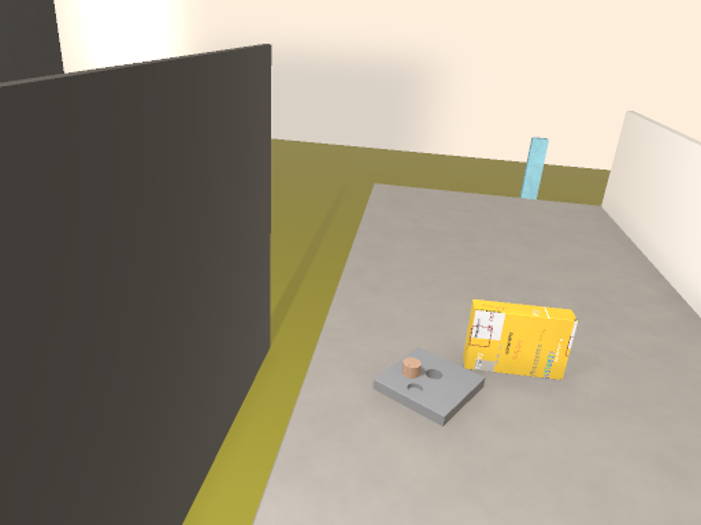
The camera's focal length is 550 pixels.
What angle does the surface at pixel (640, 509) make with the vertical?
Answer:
90 degrees
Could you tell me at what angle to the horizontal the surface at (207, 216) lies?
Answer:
90 degrees
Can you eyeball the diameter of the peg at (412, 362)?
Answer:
2.6 centimetres
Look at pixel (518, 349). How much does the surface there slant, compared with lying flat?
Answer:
90 degrees
